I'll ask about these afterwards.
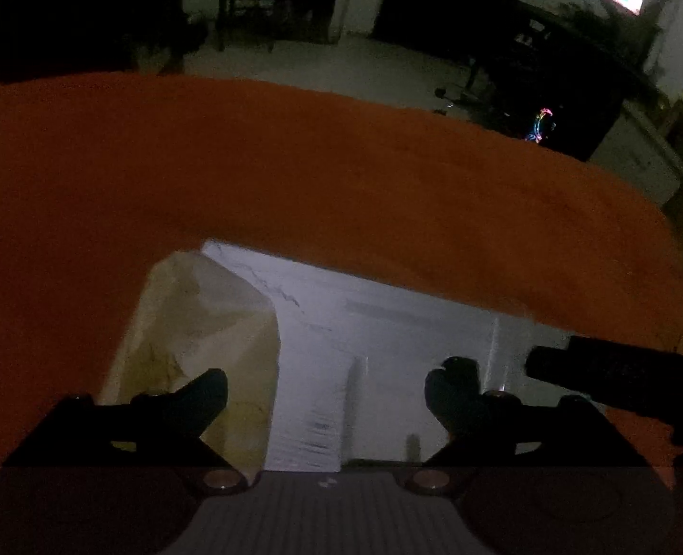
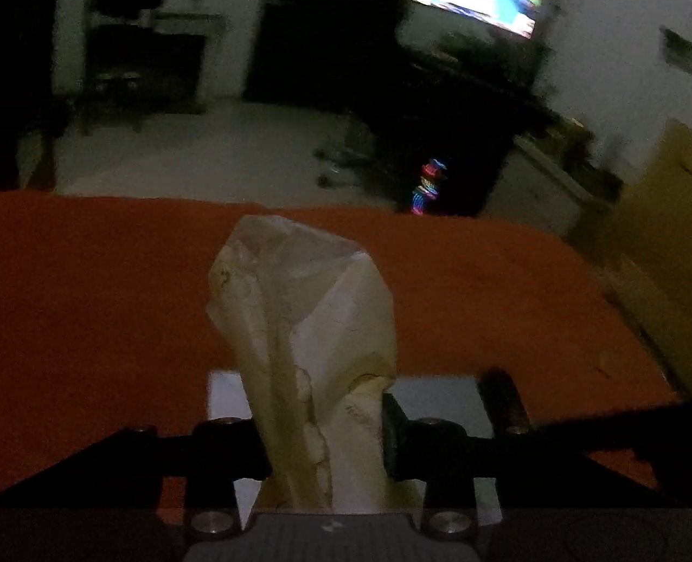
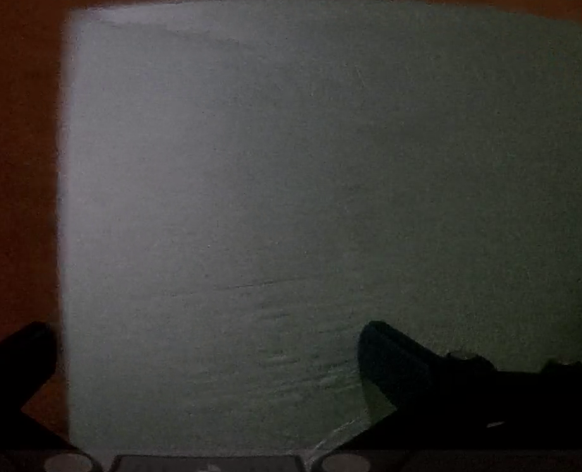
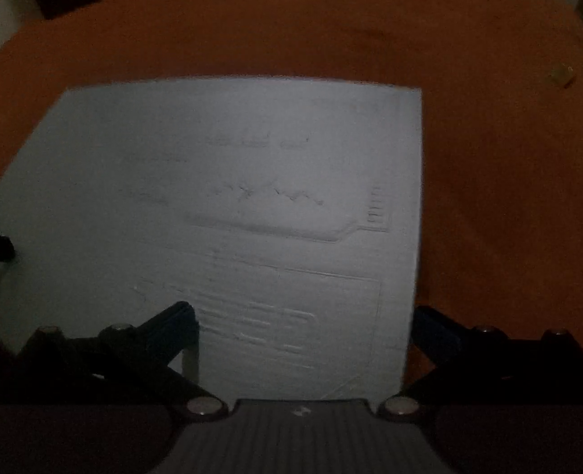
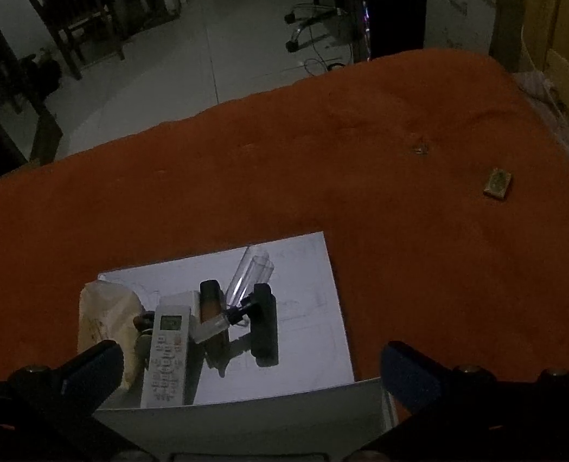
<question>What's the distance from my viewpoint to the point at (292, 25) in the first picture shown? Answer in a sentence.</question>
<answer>From the lens, the point at (292, 25) in the first picture shown is about 222.5 cm away.</answer>
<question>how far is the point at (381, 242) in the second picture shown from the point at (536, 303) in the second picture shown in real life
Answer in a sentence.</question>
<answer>The point at (536, 303) in the second picture shown and the point at (381, 242) in the second picture shown are 32.9 cm apart.</answer>
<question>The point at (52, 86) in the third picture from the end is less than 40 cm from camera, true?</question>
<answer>yes</answer>
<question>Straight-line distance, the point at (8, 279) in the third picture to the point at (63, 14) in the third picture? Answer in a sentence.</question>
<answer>From the point at (8, 279) in the third picture to the point at (63, 14) in the third picture it is 22.0 cm.</answer>
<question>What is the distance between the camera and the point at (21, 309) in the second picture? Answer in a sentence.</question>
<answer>The distance between the lens and the point at (21, 309) in the second picture is 40.8 cm.</answer>
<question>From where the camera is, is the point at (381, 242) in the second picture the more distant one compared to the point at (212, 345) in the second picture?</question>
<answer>yes</answer>
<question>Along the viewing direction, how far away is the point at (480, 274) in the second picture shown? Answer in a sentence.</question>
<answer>The z-distance from the camera to the point at (480, 274) in the second picture shown is 76.1 cm.</answer>
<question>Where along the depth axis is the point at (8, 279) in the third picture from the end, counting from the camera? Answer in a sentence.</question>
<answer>From the lens, the point at (8, 279) in the third picture from the end is about 25.3 cm away.</answer>
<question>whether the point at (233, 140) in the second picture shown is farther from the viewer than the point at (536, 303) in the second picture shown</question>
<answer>yes</answer>
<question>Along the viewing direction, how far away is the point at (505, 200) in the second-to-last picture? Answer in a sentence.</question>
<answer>Measured from the camera, the point at (505, 200) in the second-to-last picture is 32.5 cm away.</answer>
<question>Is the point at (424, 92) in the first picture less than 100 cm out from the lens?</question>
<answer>no</answer>
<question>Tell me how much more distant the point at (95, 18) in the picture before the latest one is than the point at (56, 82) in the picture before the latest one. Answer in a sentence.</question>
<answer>From the camera, the point at (95, 18) in the picture before the latest one is more distant than the point at (56, 82) in the picture before the latest one by 14.7 cm.</answer>
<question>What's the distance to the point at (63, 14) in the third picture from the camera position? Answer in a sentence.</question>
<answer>The point at (63, 14) in the third picture is at a depth of 32.2 cm.</answer>
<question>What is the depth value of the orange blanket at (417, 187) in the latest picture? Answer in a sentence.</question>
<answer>Along the camera's viewing axis, the orange blanket at (417, 187) in the latest picture is 63.3 cm out.</answer>
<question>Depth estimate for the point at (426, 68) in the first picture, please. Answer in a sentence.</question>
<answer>As far as I can tell, the point at (426, 68) in the first picture is 233.0 cm from the camera.</answer>
